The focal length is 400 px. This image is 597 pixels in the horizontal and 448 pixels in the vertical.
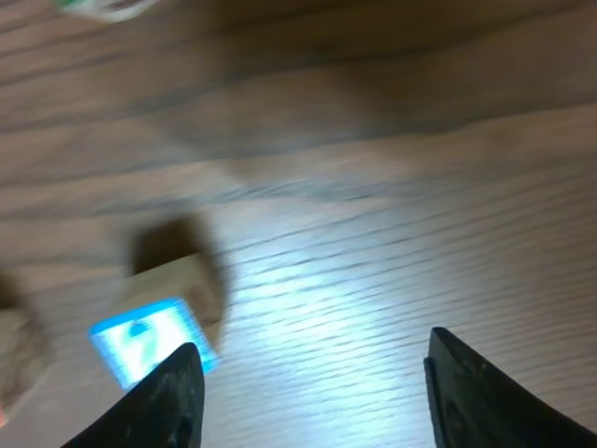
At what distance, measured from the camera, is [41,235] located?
14.5cm

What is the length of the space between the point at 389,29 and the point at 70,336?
16.2 cm

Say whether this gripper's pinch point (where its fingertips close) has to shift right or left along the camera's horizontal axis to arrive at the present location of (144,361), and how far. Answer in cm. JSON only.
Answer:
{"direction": "left", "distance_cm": 4.9}

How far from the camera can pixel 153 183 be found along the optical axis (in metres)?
0.138

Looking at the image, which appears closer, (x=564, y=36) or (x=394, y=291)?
(x=564, y=36)

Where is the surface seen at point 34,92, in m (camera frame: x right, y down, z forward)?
(-0.084, -0.042, 0.127)

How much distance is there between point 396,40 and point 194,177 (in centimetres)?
7.8

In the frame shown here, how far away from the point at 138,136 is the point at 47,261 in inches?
2.38

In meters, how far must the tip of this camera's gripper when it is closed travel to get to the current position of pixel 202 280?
0.061

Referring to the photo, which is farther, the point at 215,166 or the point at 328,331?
the point at 328,331

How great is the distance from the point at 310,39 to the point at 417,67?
0.034m

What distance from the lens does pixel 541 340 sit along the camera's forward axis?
162mm

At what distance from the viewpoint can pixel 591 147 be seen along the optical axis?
0.440 feet

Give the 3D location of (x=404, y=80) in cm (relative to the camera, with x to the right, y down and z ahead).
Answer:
(3.4, -4.5, 12.6)

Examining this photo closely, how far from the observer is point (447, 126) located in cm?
13.2

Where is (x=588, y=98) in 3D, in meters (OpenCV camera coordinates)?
(0.094, -0.041, 0.128)

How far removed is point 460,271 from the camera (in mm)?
151

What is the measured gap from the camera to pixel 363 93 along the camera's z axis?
128 mm

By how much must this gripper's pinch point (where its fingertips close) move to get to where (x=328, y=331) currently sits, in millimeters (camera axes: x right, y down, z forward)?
(11, 8, 65)

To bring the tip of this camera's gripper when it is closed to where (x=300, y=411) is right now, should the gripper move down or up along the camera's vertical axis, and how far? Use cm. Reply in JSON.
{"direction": "down", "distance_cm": 4.7}

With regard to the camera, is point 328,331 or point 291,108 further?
point 328,331

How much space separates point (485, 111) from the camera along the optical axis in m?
0.130

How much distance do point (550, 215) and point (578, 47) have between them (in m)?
0.056

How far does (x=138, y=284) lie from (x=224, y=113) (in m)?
0.065

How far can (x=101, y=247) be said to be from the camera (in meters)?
0.147
